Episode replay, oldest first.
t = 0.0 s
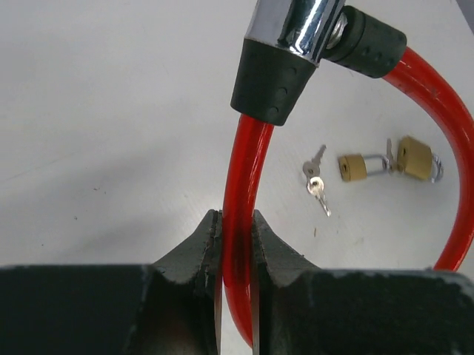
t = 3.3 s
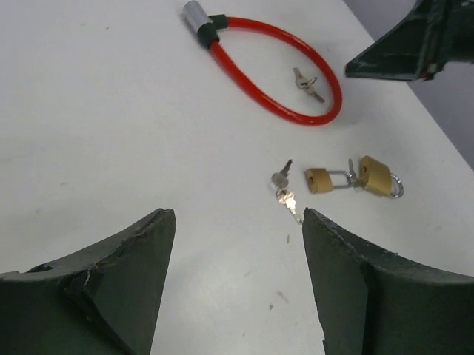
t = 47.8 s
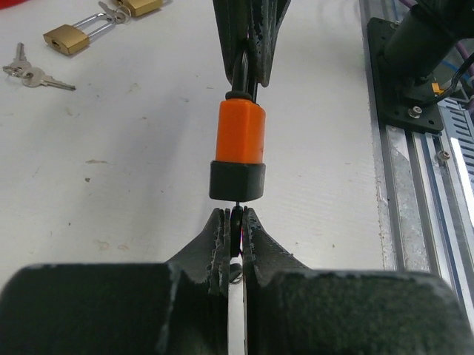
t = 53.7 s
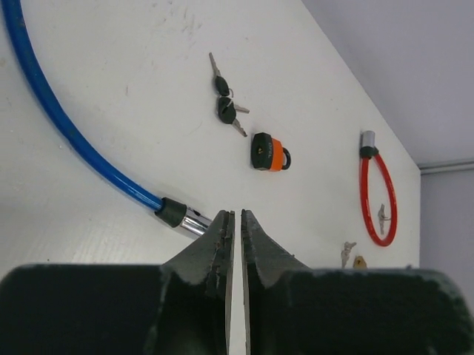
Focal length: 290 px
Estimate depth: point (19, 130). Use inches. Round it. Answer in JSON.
{"answer_in": 8}
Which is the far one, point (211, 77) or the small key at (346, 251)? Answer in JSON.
{"answer": "small key at (346, 251)"}
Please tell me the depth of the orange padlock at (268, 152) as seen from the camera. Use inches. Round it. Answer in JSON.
{"answer_in": 14}
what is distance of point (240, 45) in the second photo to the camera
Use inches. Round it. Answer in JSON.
{"answer_in": 16}
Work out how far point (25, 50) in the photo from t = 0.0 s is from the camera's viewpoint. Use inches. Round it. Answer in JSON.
{"answer_in": 9}
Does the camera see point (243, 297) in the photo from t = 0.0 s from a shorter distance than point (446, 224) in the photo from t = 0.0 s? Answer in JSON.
{"answer": true}
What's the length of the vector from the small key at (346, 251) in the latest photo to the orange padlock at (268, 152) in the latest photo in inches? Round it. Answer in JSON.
{"answer_in": 11}
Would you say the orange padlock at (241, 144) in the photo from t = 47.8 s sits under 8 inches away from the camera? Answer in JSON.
{"answer": true}
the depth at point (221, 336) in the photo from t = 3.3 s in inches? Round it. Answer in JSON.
{"answer_in": 9}
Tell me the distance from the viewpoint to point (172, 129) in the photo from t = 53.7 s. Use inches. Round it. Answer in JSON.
{"answer_in": 12}
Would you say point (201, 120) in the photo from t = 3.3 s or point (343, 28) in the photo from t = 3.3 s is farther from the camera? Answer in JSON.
{"answer": "point (343, 28) in the photo from t = 3.3 s"}
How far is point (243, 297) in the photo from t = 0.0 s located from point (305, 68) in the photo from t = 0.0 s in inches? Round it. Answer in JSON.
{"answer_in": 4}
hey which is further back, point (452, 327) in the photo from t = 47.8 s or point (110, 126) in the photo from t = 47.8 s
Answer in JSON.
{"answer": "point (110, 126) in the photo from t = 47.8 s"}
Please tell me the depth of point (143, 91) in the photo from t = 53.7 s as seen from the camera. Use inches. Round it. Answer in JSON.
{"answer_in": 11}
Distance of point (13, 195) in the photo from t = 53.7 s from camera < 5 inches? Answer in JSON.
{"answer": false}
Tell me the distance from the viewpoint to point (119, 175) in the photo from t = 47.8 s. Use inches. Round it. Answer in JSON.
{"answer_in": 9}
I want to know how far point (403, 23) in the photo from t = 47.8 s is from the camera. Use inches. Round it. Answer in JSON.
{"answer_in": 12}
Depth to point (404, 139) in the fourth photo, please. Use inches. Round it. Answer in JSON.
{"answer_in": 33}
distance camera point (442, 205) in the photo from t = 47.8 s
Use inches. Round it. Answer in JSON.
{"answer_in": 10}
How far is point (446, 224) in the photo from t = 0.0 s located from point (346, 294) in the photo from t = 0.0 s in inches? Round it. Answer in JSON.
{"answer_in": 17}
